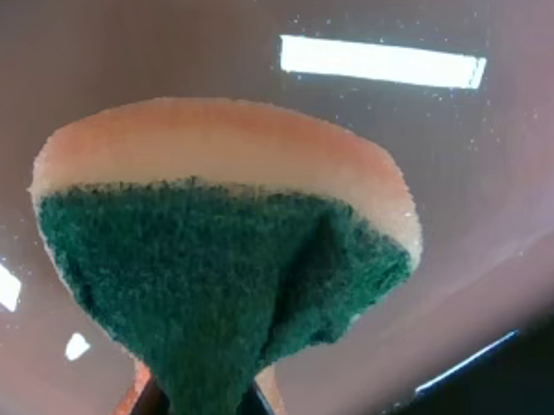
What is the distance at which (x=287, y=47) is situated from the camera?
14.6cm

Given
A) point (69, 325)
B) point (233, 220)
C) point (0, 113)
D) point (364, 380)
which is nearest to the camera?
point (233, 220)

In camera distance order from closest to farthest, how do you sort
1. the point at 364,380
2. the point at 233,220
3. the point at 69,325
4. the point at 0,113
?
the point at 233,220
the point at 0,113
the point at 69,325
the point at 364,380

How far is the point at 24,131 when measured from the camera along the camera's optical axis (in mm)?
145

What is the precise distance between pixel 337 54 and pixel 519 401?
112 millimetres

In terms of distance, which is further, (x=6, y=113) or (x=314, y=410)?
(x=314, y=410)

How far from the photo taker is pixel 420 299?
0.185m

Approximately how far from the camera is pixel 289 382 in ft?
0.635

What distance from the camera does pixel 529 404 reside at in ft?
0.591

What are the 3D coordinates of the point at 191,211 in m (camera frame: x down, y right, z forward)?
(0.000, -0.010, 0.070)

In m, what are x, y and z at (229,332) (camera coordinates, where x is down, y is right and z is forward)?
(0.015, -0.006, 0.074)

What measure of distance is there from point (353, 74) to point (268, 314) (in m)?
0.091

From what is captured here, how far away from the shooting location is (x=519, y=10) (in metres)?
0.151

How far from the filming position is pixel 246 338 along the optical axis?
7.5 cm

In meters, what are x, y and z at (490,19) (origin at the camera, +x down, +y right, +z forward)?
(-0.046, 0.051, 0.151)

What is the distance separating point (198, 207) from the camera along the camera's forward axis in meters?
0.070

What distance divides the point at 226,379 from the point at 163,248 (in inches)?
0.72

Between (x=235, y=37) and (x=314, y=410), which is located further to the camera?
(x=314, y=410)

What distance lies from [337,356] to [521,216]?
6.7cm

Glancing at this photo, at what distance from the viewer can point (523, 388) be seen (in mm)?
184

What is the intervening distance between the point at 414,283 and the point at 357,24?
7.8 cm

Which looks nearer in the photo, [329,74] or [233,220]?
[233,220]

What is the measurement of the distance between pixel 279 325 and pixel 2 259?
0.365 feet
